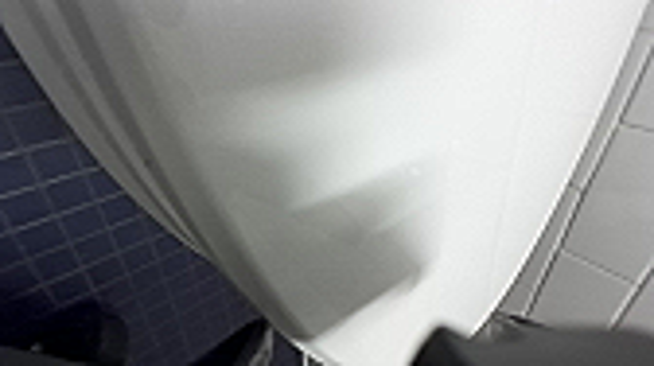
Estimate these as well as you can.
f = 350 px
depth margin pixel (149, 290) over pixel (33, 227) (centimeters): 16
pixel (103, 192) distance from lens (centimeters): 51
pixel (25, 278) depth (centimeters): 48
